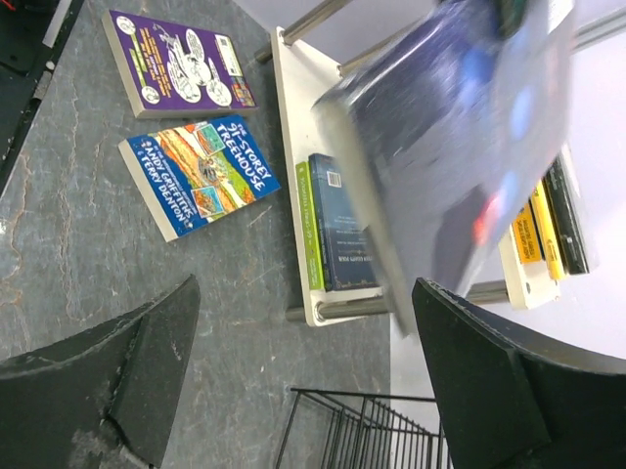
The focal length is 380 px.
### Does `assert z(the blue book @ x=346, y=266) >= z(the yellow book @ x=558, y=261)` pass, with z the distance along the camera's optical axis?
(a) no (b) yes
b

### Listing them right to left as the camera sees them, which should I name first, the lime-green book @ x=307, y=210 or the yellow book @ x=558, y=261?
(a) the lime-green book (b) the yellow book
b

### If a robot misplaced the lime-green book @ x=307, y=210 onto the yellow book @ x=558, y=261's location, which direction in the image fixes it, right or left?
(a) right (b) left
b

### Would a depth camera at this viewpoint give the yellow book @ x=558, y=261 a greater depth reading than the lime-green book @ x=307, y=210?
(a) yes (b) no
b

